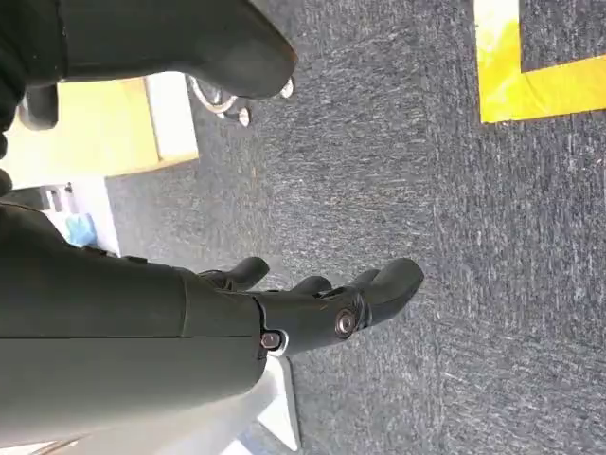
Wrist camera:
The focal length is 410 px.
depth reading for the spot at <596, 40> - 471 mm.
distance from camera to the yellow floor marking at <585, 66> - 484 mm.
camera depth of the spot at <390, 110> - 722 mm.
farther from camera (the spot at <581, 181> vs the spot at <407, 155>) - The spot at <407, 155>.
the spot at <241, 190> rearward offset from the spot at <576, 311> - 618 mm.
